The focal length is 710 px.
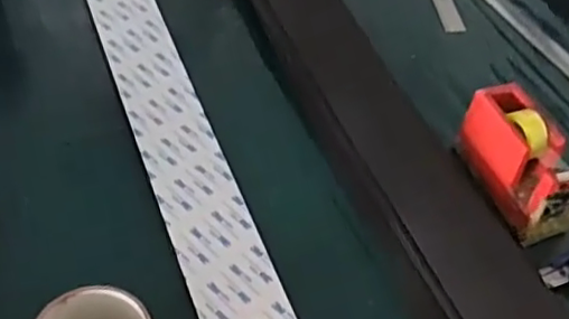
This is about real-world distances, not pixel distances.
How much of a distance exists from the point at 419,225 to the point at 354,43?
0.906 ft

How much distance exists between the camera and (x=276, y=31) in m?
0.829

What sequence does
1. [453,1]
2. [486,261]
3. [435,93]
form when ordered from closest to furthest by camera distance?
[486,261] → [435,93] → [453,1]

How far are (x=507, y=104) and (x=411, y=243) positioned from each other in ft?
0.582

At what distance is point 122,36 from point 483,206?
43.8 centimetres

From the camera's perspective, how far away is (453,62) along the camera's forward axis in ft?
2.799

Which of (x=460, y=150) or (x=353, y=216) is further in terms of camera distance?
(x=460, y=150)

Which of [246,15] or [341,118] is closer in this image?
[341,118]

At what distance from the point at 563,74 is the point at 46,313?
0.635 metres

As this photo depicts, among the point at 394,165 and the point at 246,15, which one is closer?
the point at 394,165

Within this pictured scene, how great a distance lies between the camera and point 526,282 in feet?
1.943

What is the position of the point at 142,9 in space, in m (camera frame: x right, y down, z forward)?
(-0.169, -0.179, 0.842)

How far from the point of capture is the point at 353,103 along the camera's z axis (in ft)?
2.442

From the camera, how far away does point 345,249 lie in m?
0.632

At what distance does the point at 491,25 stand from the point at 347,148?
1.062ft

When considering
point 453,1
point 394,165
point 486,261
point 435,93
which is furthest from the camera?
point 453,1

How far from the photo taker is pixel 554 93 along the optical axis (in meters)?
0.832

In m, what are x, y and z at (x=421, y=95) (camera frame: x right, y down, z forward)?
(0.161, -0.075, 0.836)

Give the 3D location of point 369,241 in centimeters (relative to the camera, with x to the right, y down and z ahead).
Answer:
(7.5, 7.3, 62.8)

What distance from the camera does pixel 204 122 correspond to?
72.9 centimetres

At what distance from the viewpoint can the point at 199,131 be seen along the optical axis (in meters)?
0.720

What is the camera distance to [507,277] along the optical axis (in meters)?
0.591

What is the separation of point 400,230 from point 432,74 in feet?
0.947
